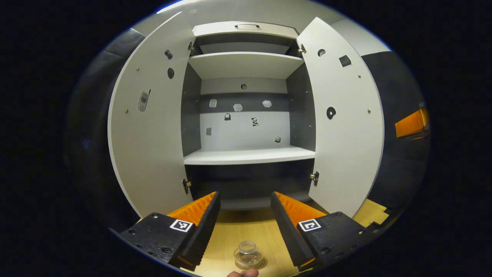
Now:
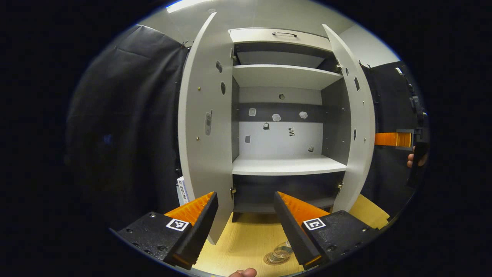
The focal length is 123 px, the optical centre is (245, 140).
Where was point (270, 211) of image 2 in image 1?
[233, 206]
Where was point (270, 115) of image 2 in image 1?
[232, 105]
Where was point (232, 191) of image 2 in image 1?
[187, 184]
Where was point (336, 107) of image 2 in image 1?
[301, 92]
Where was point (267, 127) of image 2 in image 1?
[229, 117]
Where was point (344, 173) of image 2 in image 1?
[314, 161]
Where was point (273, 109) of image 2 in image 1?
[234, 99]
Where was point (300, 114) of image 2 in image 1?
[263, 102]
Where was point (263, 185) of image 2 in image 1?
[228, 179]
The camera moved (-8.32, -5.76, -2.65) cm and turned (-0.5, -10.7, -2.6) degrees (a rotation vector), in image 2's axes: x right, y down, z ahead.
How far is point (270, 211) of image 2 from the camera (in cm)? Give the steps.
Same point in image 1: (233, 206)
Lens distortion: too large to triangulate
Estimated depth ≈ 40.7 cm
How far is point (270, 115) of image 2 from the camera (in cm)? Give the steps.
Same point in image 1: (232, 105)
Lens distortion: too large to triangulate
Estimated depth ≈ 64.3 cm
